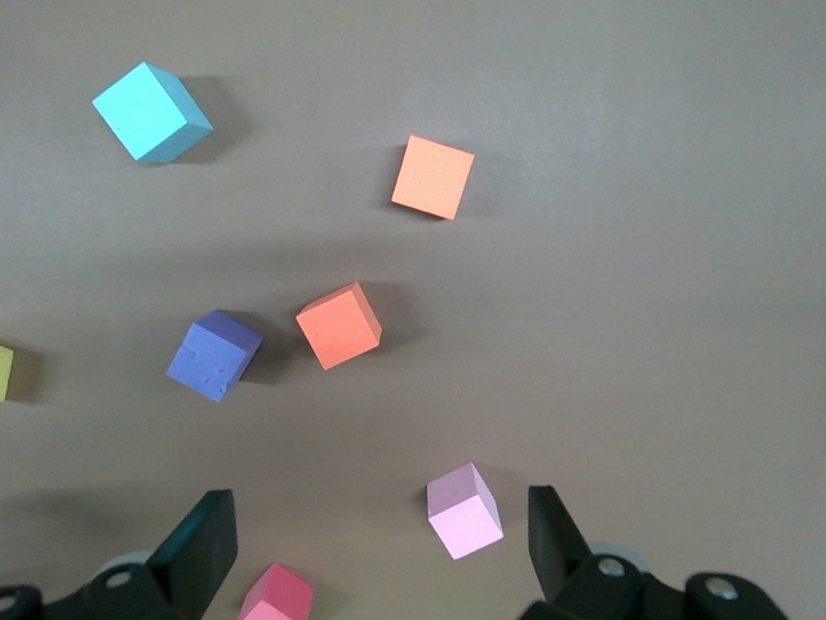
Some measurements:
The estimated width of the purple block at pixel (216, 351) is 0.062 m.
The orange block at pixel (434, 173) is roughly 0.058 m across.
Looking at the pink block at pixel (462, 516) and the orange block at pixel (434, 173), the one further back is the pink block.
